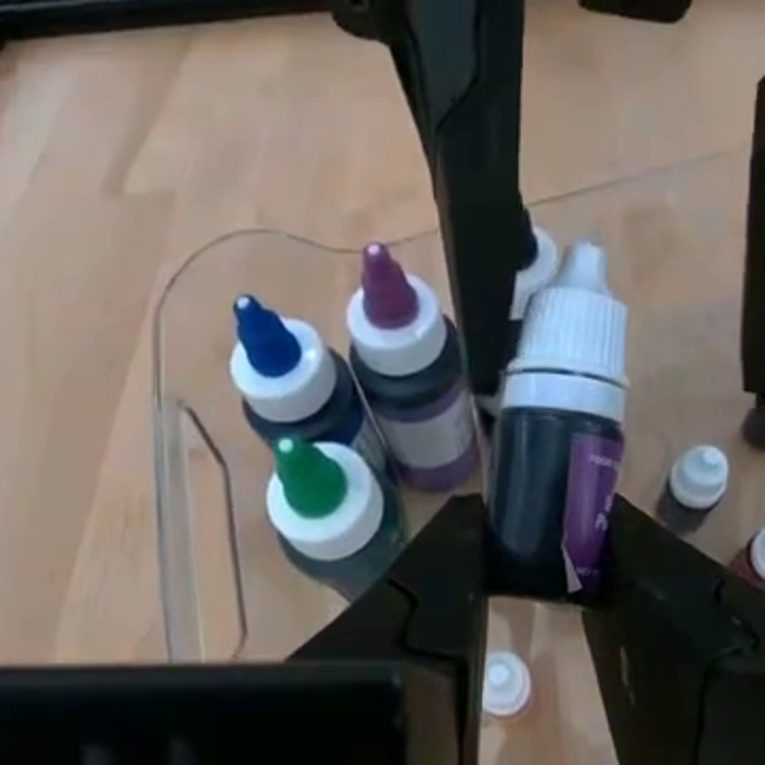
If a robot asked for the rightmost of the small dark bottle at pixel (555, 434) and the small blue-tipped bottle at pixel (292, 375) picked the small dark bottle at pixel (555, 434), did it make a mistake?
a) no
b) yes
a
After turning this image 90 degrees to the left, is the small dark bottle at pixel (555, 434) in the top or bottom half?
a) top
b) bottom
a
